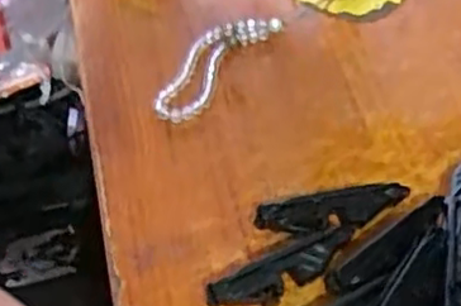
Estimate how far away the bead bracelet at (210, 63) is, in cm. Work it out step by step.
Edge pixels: (270, 17), (167, 122)
True span ≈ 9.0 cm
Span in pixels = √((270 − 167)² + (122 − 17)²) = 147 px
Focal length ≈ 790 px
Depth = focal length × true span / span in pixels = 790 × 9.0 / 147 = 48.4 cm
